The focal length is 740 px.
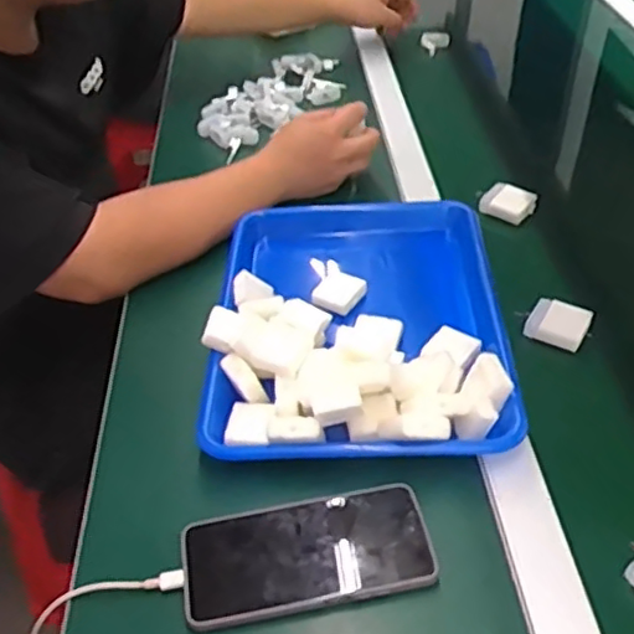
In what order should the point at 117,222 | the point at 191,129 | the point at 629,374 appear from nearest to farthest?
the point at 117,222
the point at 191,129
the point at 629,374

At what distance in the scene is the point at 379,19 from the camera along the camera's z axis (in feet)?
3.67

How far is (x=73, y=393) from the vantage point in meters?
0.82

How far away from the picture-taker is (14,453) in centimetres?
90.2

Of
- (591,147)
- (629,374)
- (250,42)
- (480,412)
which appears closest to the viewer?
(480,412)

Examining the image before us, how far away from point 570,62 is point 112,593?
1.29 meters

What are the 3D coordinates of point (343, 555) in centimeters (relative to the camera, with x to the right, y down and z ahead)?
(1.7, 15.8, 49.1)

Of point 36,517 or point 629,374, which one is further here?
point 629,374

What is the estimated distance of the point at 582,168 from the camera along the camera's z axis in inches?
57.90

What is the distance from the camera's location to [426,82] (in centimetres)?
107.4

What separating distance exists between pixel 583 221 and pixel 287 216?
87.2 centimetres

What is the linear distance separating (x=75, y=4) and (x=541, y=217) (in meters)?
1.05

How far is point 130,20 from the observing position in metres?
0.85

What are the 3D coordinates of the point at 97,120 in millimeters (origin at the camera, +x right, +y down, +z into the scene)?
(-257, -230, 870)

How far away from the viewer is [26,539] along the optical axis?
1.01m

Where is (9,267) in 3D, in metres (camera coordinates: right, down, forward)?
(-0.313, -0.051, 0.749)

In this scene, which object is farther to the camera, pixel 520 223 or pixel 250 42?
pixel 250 42

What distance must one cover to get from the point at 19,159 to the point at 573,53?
1.11 meters

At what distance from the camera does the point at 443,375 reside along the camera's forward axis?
56.1 centimetres

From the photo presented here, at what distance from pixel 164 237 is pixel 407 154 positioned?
324mm

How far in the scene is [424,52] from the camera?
1.10 meters

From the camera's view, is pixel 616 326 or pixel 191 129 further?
pixel 616 326

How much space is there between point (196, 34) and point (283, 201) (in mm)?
366
